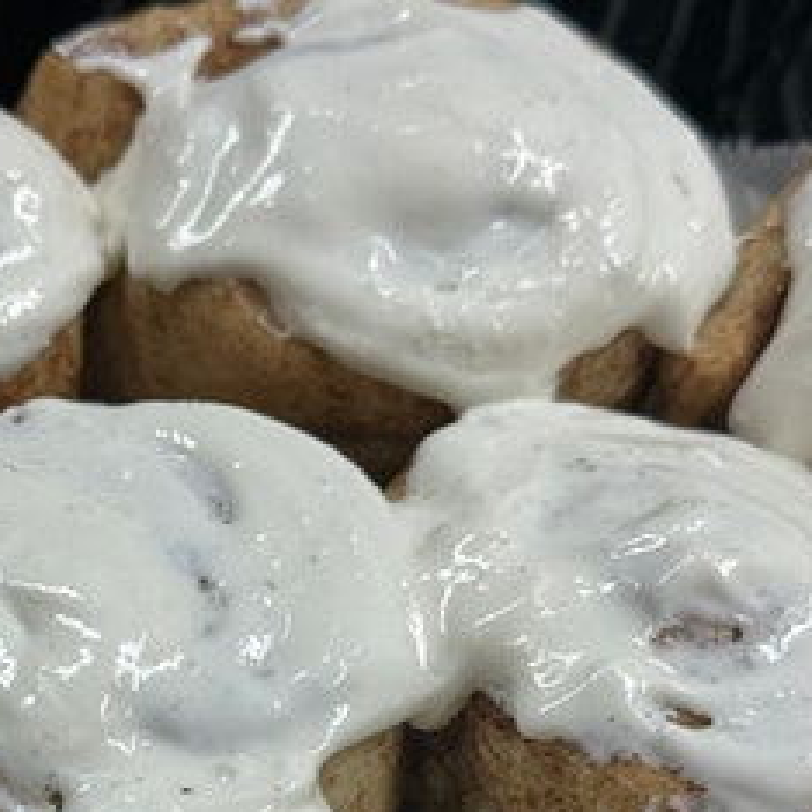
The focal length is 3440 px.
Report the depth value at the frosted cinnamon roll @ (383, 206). 51.7 centimeters or so.
